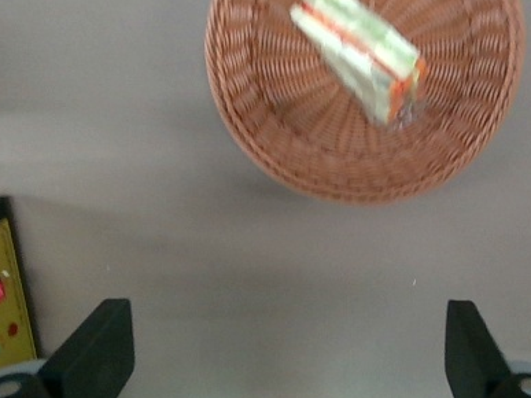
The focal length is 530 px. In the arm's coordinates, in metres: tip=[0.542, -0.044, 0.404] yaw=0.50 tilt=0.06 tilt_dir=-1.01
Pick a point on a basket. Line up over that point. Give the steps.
Basket: pixel (450, 0)
Spot straight below the gripper: (317, 101)
Offset right in the picture ≈ 0.132 m
Offset up in the picture ≈ 0.100 m
Picture right, in the arm's axes = (cos(yaw), sin(yaw)) = (cos(0.50), sin(0.50)) = (0.878, 0.479)
Picture up, in the arm's axes = (-sin(yaw), cos(yaw)) = (-0.479, 0.878)
Move = offset right × picture right + offset up × picture up = 0.132 × (0.878, 0.479) + 0.100 × (-0.479, 0.878) = (0.068, 0.151) m
Target = tip + move = (0.542, -0.044) + (0.068, 0.151) = (0.610, 0.107) m
Distance to move = √(0.068² + 0.151²) = 0.166 m
Already lined up (within 0.02 m)? 0.166 ≥ 0.02, so no
